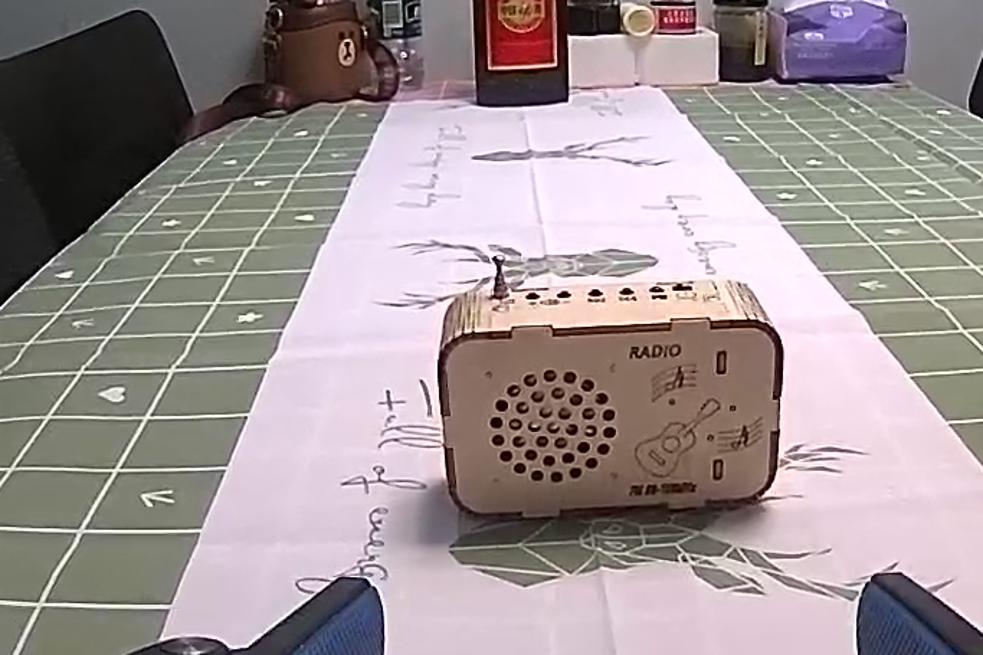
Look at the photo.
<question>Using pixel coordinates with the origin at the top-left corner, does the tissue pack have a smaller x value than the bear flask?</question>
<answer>no</answer>
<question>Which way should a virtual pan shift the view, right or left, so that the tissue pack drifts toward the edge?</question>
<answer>left</answer>
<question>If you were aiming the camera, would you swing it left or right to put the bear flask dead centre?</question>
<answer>left</answer>
